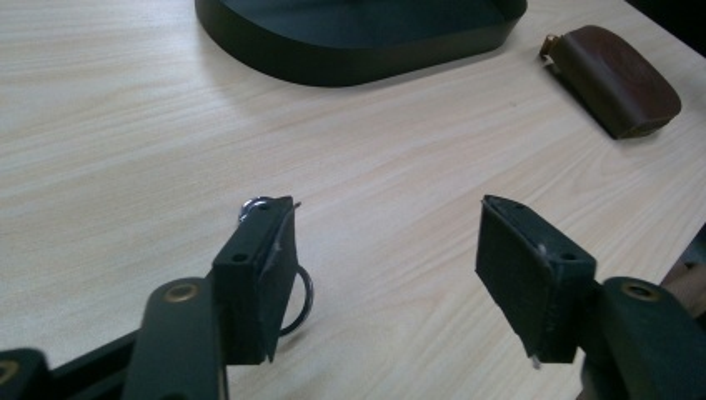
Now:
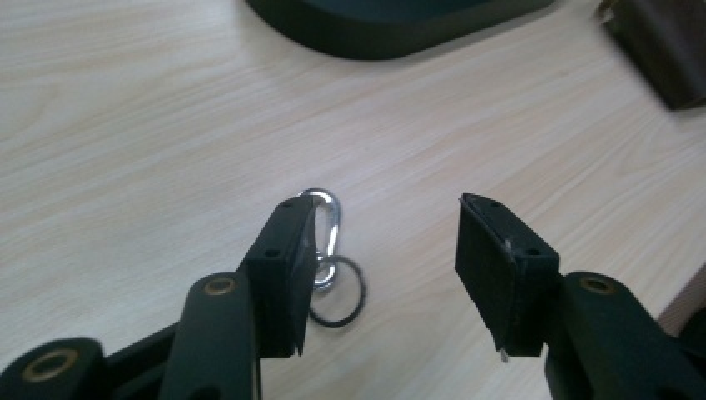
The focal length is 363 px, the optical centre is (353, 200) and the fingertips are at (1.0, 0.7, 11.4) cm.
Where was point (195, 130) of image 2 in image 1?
[143, 142]
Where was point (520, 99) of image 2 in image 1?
[473, 124]
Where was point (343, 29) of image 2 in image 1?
[298, 54]
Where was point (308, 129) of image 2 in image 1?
[262, 144]
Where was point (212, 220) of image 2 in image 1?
[151, 228]
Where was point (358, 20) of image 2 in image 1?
[312, 45]
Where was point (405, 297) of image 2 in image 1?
[359, 308]
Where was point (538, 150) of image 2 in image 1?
[493, 169]
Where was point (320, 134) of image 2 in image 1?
[274, 148]
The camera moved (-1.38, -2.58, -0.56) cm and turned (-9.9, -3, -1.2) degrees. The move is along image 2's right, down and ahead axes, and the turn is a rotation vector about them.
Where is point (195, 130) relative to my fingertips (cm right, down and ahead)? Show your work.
In image 1: (143, 142)
Lens distortion: small
With the camera's turn undone = (143, 142) rotated by (9.9, 3, 1.2) degrees = (161, 74)
Shift in y = 74 − 130 = -56 px
Pixels from centre = 74 − 200 = -126 px
Depth = (focal length × move down − pixels from centre × move ahead) ÷ shift = (363 × (-2.58) − (-126) × (-0.56)) ÷ (-56) = (-936.54 − 70.56) ÷ (-56) = -1007.1 ÷ (-56) = 18.0 cm
Right of the camera = (x − centre x) × depth ÷ focal length = (195 − 353) × 18.0 ÷ 363 = -7.8 cm
Down from the camera = (y − centre y) × depth ÷ focal length = (130 − 200) × 18.0 ÷ 363 = -3.5 cm
From the fingertips = (right, down, depth) − fingertips = (-7.8, -3.5, 18.0) − (1.0, 0.7, 11.4) = (-8.8, -4.2, 6.6) cm
Between the fingers? no
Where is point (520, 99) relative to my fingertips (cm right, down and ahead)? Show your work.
In image 1: (473, 124)
Lens distortion: small
With the camera's turn undone = (473, 124) rotated by (9.9, 3, 1.2) degrees = (504, 56)
Shift in y = 56 − 99 = -43 px
Pixels from centre = 56 − 200 = -144 px
Depth = (focal length × move down − pixels from centre × move ahead) ÷ shift = (363 × (-2.58) − (-144) × (-0.56)) ÷ (-43) = (-936.54 − 80.64) ÷ (-43) = -1017.18 ÷ (-43) = 23.7 cm
Right of the camera = (x − centre x) × depth ÷ focal length = (520 − 353) × 23.7 ÷ 363 = 10.9 cm
Down from the camera = (y − centre y) × depth ÷ focal length = (99 − 200) × 23.7 ÷ 363 = -6.6 cm
From the fingertips = (right, down, depth) − fingertips = (10.9, -6.6, 23.7) − (1.0, 0.7, 11.4) = (9.9, -7.3, 12.3) cm
Between the fingers? no
